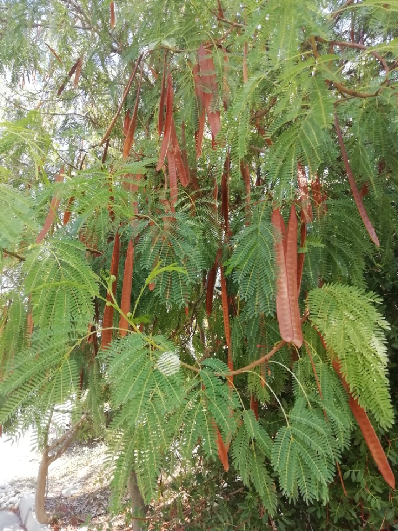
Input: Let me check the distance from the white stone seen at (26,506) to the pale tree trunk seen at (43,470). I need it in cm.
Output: 57 centimetres
